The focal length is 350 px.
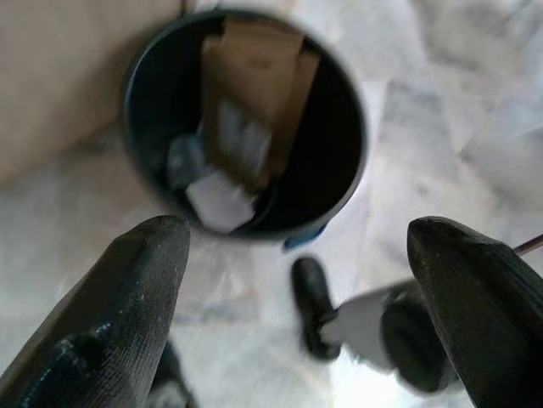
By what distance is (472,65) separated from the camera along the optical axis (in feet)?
3.15

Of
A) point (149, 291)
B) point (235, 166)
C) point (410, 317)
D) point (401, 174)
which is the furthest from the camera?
point (401, 174)

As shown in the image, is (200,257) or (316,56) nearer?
(316,56)

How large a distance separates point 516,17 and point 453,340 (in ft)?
4.49

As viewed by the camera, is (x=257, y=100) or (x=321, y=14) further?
(x=321, y=14)

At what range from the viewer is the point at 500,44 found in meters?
1.02

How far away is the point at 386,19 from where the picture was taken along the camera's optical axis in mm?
903

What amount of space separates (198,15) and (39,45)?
0.556 feet

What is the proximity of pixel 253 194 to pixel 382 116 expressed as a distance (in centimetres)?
41.8

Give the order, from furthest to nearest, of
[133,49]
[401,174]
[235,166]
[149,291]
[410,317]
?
[401,174] > [235,166] > [133,49] > [410,317] > [149,291]

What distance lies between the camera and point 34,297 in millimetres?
544

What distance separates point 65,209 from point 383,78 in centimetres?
75.9

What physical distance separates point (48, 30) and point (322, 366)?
2.107ft

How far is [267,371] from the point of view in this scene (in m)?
0.61

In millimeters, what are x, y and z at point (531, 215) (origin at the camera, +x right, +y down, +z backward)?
(693, 39, -915)

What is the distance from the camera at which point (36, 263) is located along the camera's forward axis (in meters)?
0.56

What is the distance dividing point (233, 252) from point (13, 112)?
1.304ft

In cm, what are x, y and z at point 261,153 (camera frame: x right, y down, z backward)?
(-1.8, -7.1, -51.0)

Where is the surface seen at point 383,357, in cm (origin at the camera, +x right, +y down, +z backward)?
(12.0, 17.2, -37.4)

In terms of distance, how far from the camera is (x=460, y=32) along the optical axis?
978 millimetres

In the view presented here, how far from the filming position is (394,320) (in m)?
0.34

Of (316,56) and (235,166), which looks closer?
(316,56)

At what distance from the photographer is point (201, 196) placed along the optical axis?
62.4 centimetres
